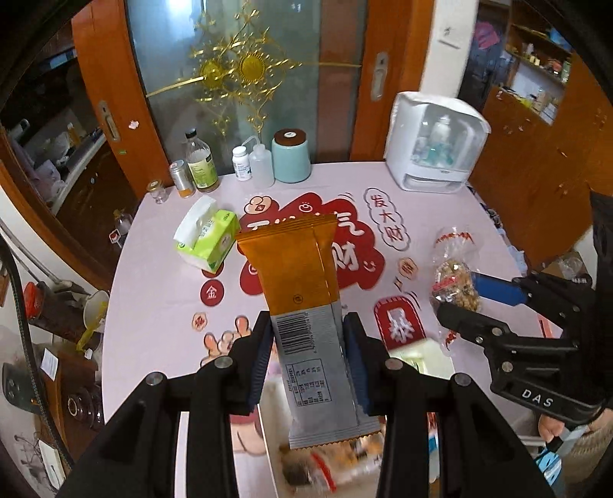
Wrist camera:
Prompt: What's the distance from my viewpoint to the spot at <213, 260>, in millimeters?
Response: Roughly 472 millimeters from the viewpoint.

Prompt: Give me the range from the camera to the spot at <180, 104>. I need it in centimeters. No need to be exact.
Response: Close to 48 centimeters.

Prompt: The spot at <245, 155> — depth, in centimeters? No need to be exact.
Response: About 61 centimeters from the camera.

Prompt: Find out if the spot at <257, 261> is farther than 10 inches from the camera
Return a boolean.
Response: false

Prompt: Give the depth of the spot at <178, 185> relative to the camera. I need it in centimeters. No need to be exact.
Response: The spot at <178, 185> sits about 60 centimeters away.

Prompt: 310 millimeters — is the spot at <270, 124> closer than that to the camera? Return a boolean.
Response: false

